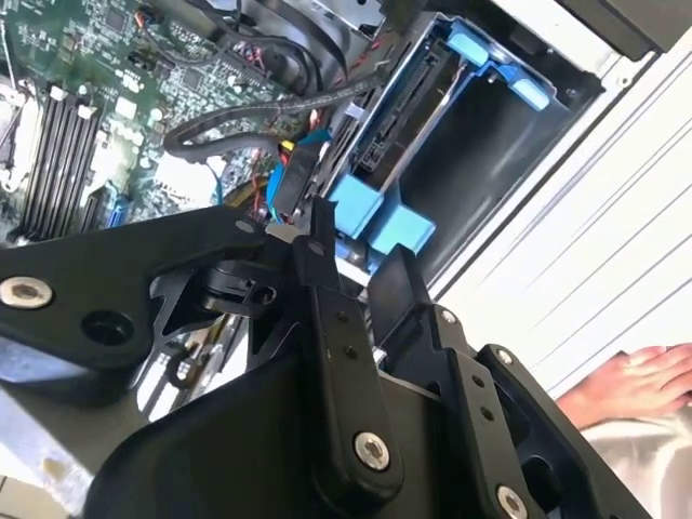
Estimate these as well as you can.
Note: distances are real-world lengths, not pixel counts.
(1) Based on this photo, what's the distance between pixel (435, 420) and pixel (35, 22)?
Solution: Roughly 368 mm.
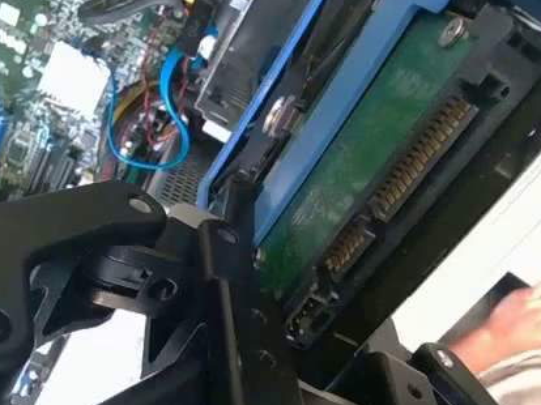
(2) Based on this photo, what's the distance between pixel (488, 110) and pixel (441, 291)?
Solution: Roughly 480 mm.
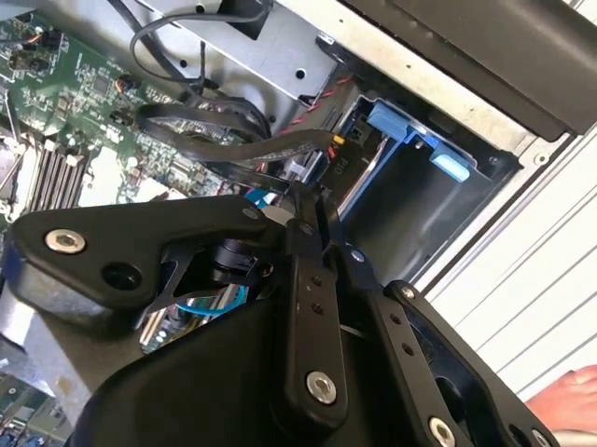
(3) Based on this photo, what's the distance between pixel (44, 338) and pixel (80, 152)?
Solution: Roughly 304 mm.
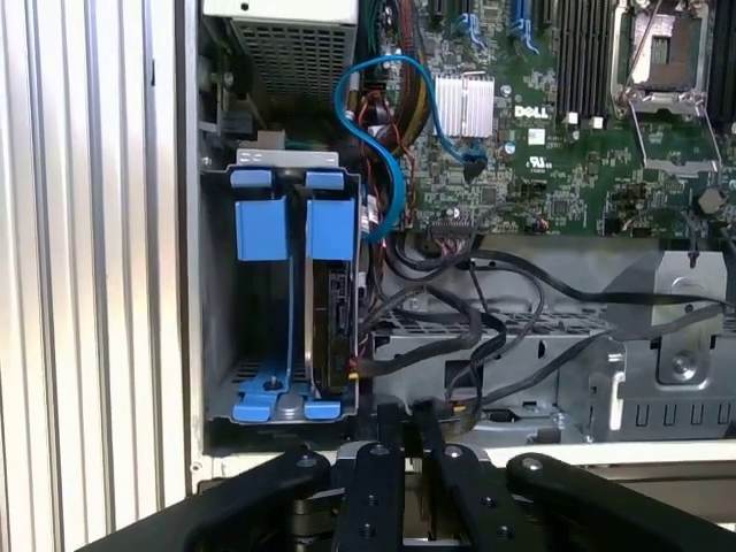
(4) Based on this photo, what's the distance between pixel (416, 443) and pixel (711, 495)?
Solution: Roughly 179 mm.
